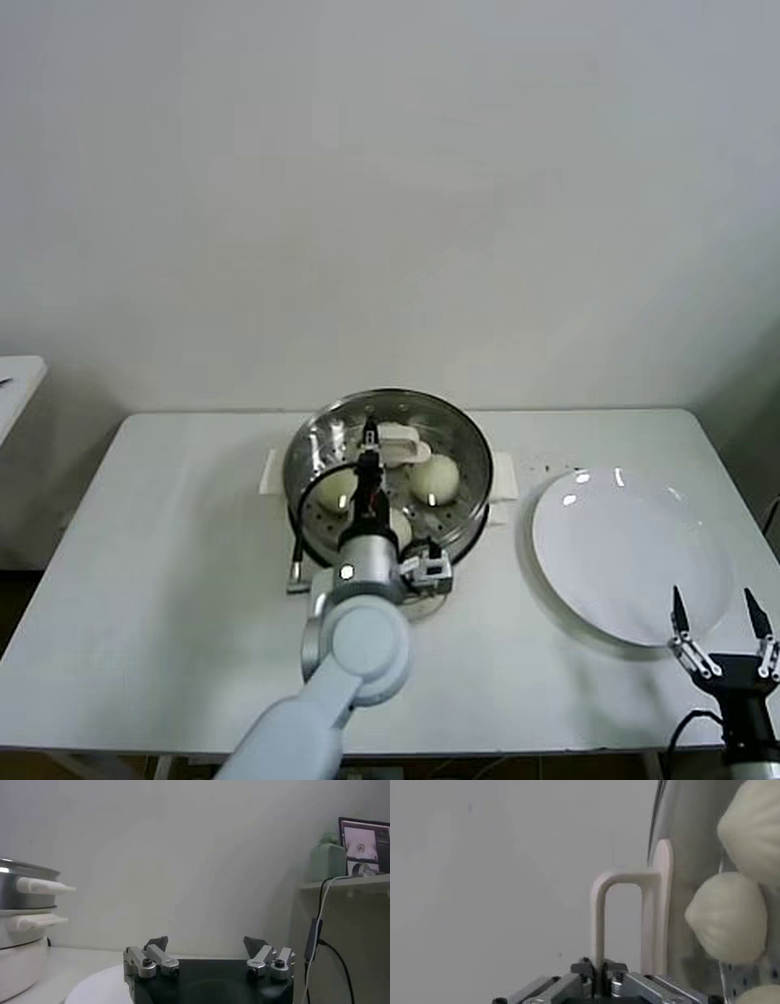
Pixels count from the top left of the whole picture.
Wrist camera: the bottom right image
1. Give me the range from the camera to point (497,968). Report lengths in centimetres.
51.2 centimetres or so.
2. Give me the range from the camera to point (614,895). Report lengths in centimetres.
50.1 centimetres or so.
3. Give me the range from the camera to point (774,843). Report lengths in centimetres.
17.4 centimetres or so.
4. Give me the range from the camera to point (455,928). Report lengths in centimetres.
50.3 centimetres or so.
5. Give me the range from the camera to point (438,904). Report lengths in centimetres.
49.9 centimetres or so.
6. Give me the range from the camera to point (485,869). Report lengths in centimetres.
49.5 centimetres or so.
